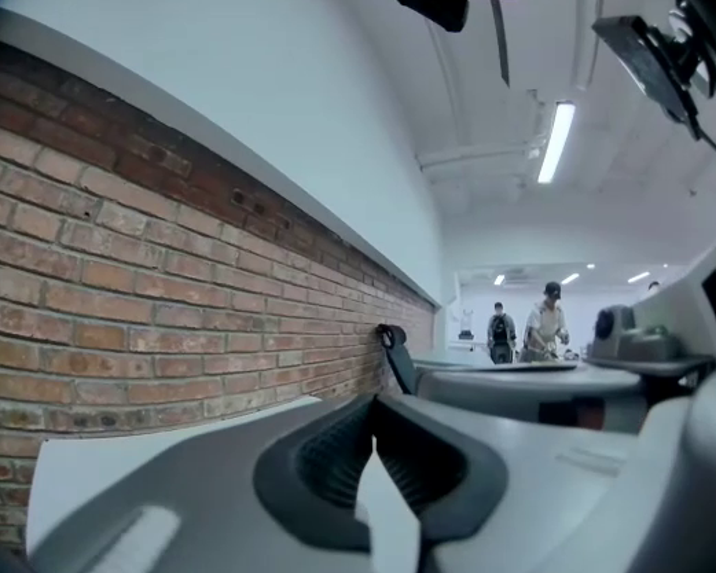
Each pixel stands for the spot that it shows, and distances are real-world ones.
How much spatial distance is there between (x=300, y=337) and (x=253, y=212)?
44.6cm

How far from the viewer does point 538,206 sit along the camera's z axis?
255.1 cm

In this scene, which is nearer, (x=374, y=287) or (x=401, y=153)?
(x=374, y=287)

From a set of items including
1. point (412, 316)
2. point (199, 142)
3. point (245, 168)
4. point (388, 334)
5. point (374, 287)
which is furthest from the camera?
point (412, 316)

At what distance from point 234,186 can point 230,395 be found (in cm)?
57.7

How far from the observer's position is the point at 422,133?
6.385ft

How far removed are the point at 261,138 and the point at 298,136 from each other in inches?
6.01

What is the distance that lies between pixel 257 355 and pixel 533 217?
388.3 centimetres

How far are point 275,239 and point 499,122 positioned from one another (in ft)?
8.566

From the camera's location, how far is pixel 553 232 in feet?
7.794

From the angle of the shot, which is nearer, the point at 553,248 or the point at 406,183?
the point at 406,183

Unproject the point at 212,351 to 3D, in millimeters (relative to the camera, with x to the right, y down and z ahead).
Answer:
(-368, 161, 450)

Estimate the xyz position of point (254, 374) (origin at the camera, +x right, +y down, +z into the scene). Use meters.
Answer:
(-0.306, 0.258, 0.550)

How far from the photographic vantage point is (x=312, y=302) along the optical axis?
78.8 centimetres

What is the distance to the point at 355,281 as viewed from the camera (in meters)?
1.072

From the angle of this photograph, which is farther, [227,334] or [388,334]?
[388,334]

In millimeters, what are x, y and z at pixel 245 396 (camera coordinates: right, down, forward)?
(-326, 313, 512)

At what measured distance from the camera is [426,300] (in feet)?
8.455

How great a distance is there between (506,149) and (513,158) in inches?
6.04

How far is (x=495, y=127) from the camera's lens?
1690 mm

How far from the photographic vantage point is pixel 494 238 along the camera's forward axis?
9.356 feet

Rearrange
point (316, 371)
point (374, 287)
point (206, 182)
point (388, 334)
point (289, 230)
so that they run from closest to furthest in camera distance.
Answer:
point (206, 182) → point (289, 230) → point (316, 371) → point (388, 334) → point (374, 287)

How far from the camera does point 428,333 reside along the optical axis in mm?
2687
